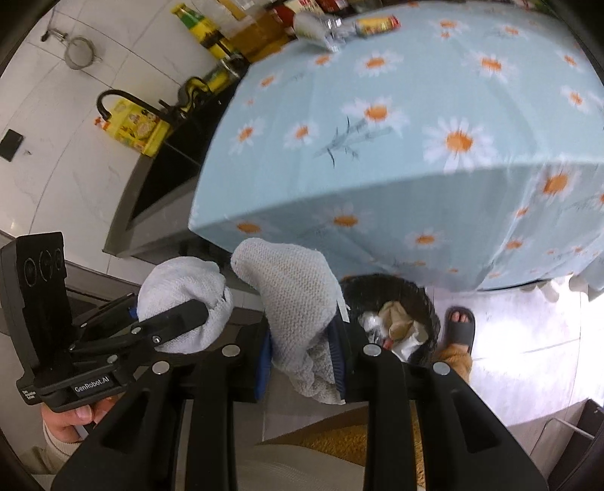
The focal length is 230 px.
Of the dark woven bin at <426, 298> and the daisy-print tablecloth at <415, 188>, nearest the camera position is the daisy-print tablecloth.
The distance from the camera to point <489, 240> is 19.6 cm.
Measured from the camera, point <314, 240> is 27.2 cm away.
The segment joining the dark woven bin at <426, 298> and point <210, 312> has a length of 38.4 cm.
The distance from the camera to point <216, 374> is 6.5 cm.
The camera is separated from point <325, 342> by 10.2 cm.
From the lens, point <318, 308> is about 9.8 cm away.
